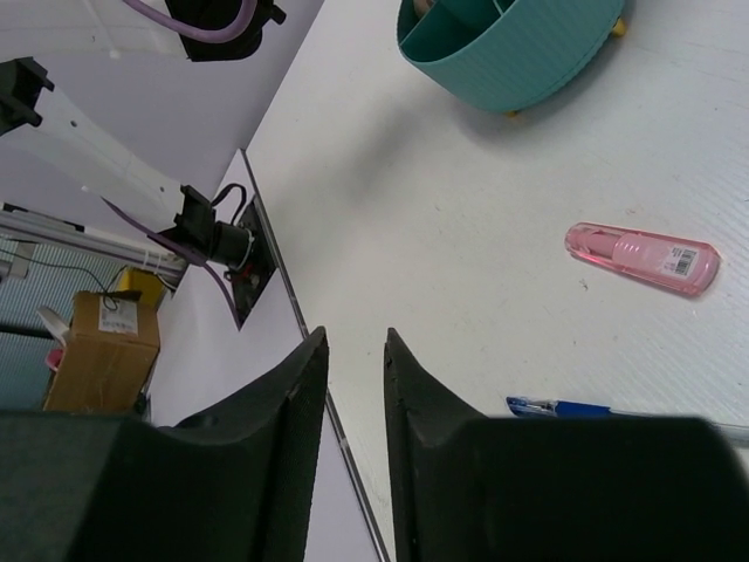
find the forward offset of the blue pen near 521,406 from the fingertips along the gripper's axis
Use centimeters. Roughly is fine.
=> About 5 cm, forward only.
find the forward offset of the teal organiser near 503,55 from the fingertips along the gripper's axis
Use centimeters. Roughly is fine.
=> About 22 cm, forward only.
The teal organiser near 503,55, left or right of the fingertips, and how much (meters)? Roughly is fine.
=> Maybe 0.09 m to the right.
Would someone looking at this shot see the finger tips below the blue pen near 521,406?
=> No.
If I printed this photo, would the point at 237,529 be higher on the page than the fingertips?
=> No.
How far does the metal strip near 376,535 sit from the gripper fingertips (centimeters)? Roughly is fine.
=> approx 28 cm
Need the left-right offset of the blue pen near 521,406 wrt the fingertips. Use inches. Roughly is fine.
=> Looks like 4 in to the right.
